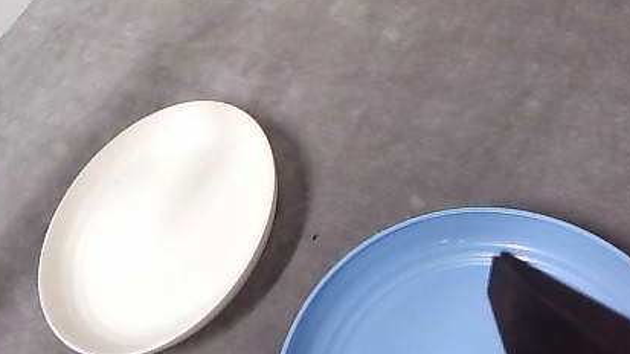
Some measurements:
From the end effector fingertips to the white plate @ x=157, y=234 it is 389 millimeters.
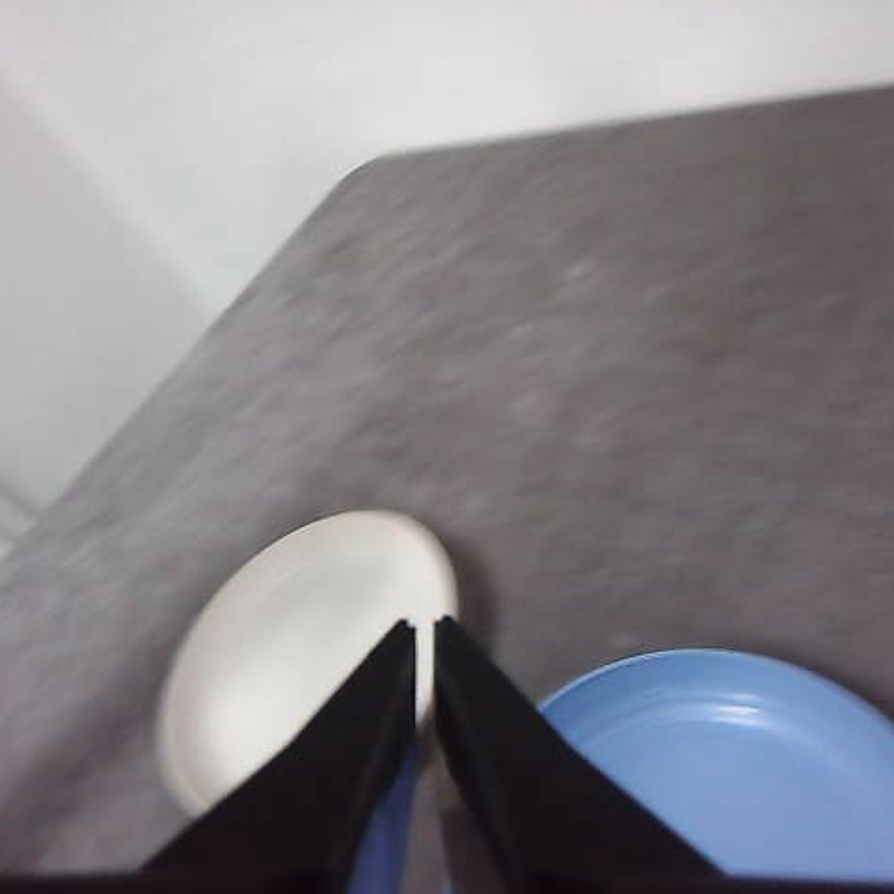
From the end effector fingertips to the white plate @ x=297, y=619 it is 430 millimeters.
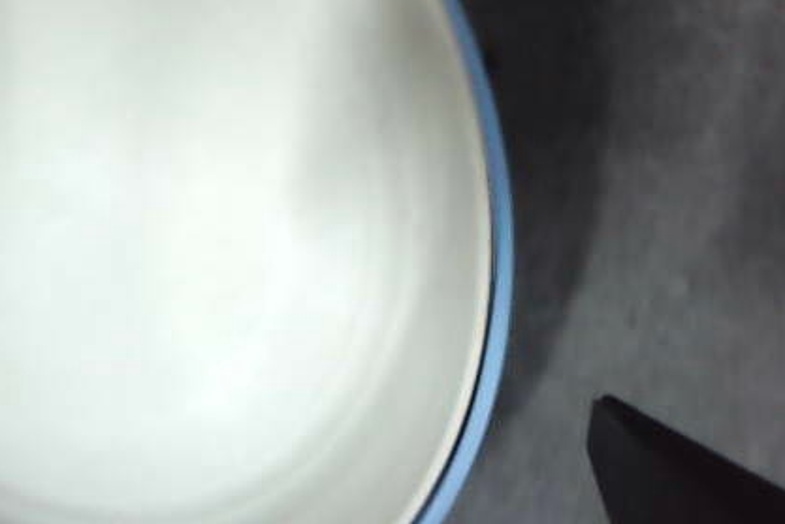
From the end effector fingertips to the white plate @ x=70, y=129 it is 107 millimeters.
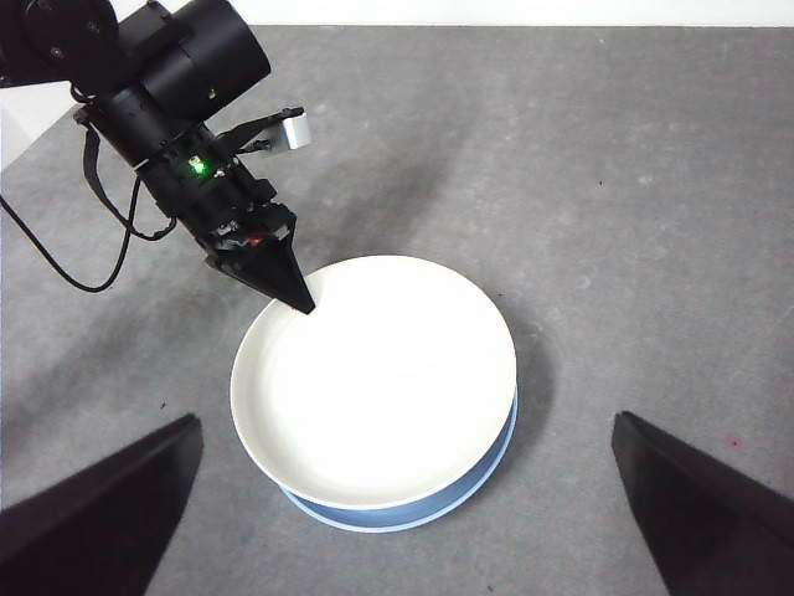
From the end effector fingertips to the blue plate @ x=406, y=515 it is 265 millimeters.
